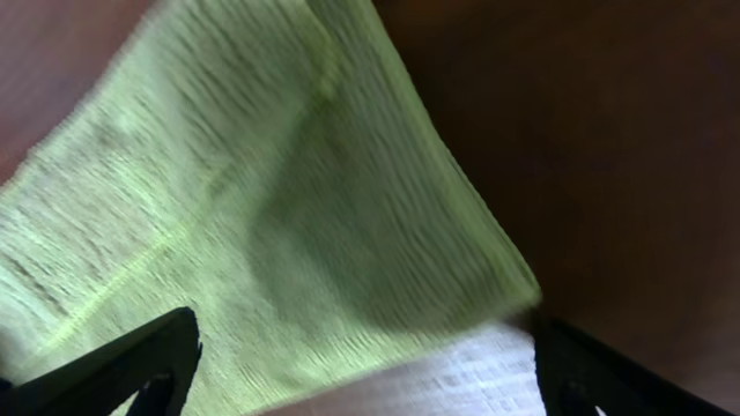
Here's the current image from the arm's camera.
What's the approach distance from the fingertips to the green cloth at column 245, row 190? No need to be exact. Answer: The green cloth at column 245, row 190 is 4 cm ahead.
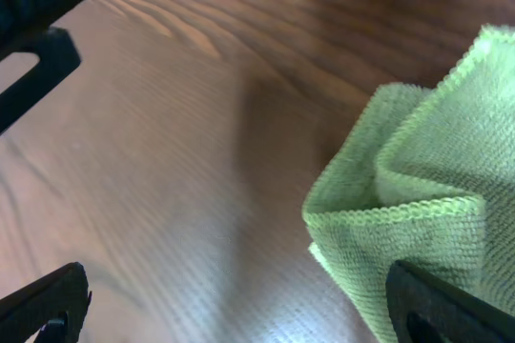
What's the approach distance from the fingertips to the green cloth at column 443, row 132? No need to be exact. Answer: The green cloth at column 443, row 132 is 3 cm ahead.
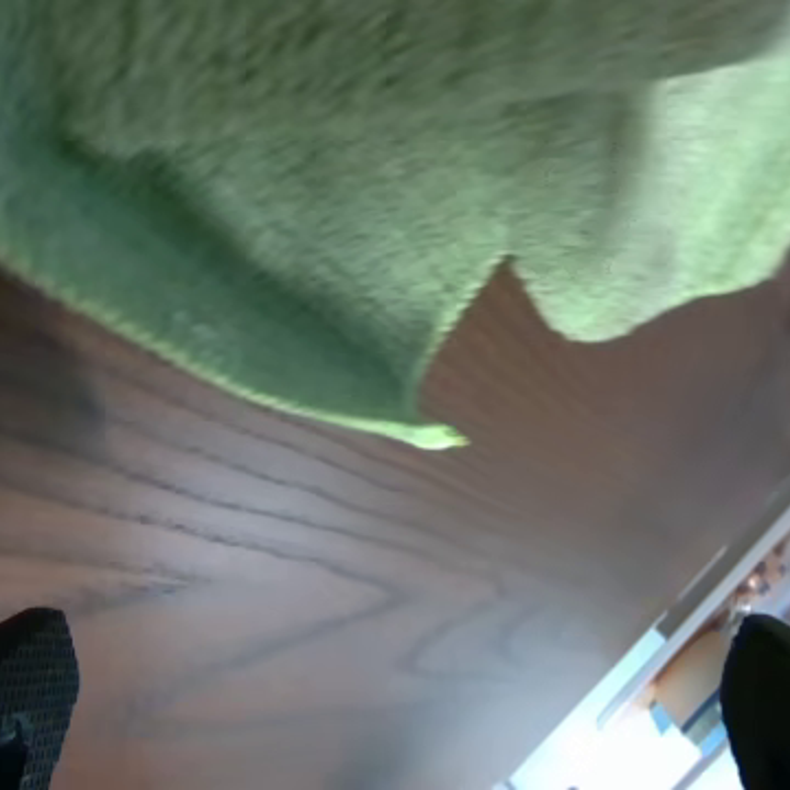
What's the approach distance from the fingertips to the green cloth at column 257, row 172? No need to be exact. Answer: The green cloth at column 257, row 172 is 4 cm ahead.
